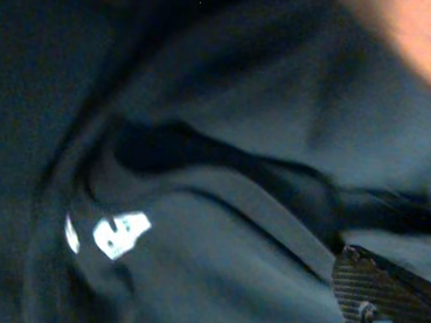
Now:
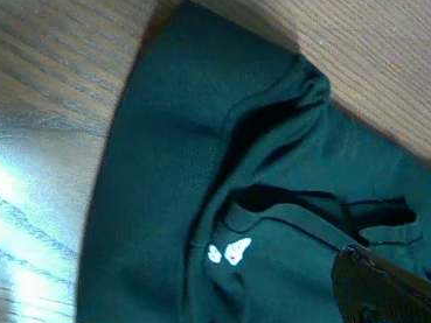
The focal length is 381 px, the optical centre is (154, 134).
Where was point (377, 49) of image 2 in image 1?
out of view
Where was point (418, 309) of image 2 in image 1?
on the gripper
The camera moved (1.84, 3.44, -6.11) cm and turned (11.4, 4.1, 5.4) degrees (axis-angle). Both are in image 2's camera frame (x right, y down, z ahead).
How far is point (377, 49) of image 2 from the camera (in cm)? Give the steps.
Match in image 1: out of view, so can't triangulate
Depth by eye: about 24.0 cm
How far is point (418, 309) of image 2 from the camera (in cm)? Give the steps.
Match in image 1: it moves with the camera, so can't triangulate
Depth by eye: about 6.6 cm
